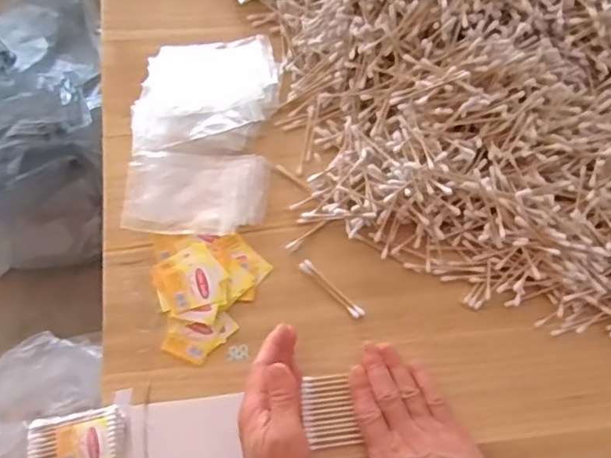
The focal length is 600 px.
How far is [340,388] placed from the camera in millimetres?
474

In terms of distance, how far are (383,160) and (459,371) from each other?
19.4 cm

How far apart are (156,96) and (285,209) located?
0.162 metres

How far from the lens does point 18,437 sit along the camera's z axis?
45.0 cm

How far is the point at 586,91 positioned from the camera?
1.814 feet

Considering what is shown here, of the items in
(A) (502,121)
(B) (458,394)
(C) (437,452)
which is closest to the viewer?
(C) (437,452)

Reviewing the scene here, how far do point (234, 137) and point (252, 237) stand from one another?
0.100m

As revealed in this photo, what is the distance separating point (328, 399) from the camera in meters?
0.470

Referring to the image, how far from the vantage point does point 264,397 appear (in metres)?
0.413

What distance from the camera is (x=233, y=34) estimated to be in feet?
2.101

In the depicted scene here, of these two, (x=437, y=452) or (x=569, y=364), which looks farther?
(x=569, y=364)

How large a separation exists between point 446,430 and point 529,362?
98 mm

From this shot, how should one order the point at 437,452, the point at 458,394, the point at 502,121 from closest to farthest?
the point at 437,452, the point at 458,394, the point at 502,121

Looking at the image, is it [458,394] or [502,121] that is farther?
[502,121]

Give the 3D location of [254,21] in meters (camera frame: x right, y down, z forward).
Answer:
(-0.051, -0.203, 0.641)

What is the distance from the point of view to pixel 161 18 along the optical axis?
0.650m

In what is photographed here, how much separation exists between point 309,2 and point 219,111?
15.7 centimetres

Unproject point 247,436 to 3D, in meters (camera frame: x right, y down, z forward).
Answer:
(-0.040, 0.144, 0.396)

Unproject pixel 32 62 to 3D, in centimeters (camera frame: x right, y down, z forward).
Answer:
(-46.2, -27.3, 107.3)

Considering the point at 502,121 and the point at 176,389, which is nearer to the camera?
the point at 176,389

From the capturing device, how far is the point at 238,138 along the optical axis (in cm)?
57.3

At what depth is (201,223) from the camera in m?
0.536

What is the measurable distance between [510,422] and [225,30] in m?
0.465
